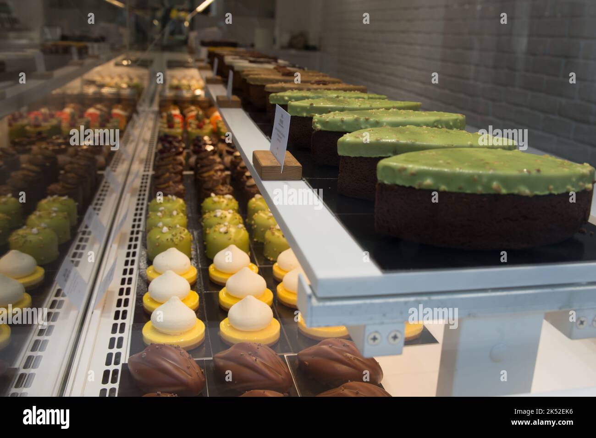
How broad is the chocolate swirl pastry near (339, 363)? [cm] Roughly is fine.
5 cm
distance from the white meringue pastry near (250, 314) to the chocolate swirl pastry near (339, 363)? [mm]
146 mm
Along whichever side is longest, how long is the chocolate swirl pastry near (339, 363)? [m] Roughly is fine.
0.10 m
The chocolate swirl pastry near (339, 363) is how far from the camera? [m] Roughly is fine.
0.95 m
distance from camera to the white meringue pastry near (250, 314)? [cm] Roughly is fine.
105 cm
